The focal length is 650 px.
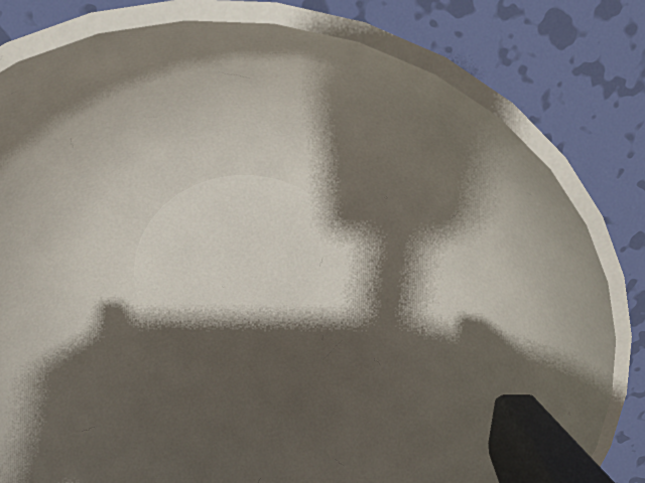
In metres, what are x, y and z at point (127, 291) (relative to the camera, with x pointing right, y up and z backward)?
(-0.054, -0.014, -0.179)

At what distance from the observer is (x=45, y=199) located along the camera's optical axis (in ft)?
0.504

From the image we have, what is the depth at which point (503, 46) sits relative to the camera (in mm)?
163

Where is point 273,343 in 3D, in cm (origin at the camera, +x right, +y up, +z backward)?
(-1.4, -3.0, -19.0)

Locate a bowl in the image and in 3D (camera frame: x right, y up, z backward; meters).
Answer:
(239, 257), at (-0.023, -0.004, -0.178)

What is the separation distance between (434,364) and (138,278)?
0.086 metres

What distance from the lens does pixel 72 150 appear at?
0.147m

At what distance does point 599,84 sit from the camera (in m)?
0.168

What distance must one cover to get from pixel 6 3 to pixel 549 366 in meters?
0.153

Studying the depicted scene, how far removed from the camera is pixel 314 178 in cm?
16.8

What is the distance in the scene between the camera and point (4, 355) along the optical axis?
0.162 m

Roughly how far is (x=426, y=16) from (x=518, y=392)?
9.5 centimetres

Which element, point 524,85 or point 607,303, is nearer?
point 607,303

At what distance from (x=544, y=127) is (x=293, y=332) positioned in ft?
0.293

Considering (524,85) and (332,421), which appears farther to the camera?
(332,421)

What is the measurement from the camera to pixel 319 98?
0.145 m

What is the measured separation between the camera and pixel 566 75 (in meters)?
0.167
